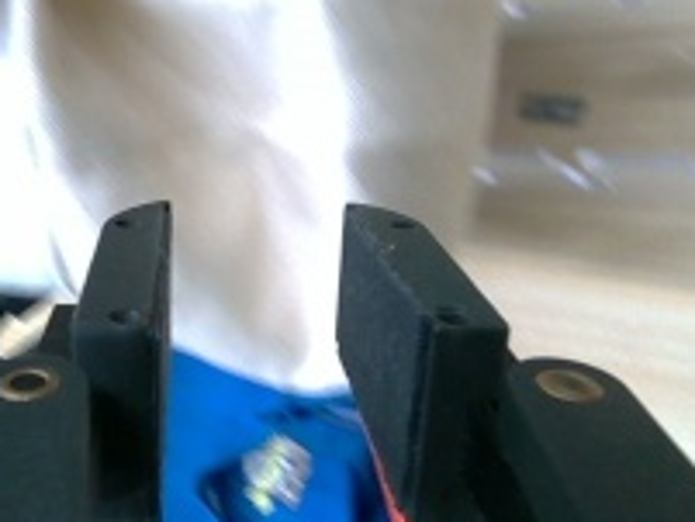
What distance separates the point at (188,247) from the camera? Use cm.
The depth is 16.9 centimetres.
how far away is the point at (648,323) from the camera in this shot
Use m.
Looks like 0.288 metres.
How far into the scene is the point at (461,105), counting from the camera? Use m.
I'd say 0.159 metres.
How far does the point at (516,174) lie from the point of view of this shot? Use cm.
The depth is 32.2 centimetres.
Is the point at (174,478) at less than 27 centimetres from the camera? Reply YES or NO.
NO
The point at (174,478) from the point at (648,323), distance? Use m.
Best guess: 0.241 metres.
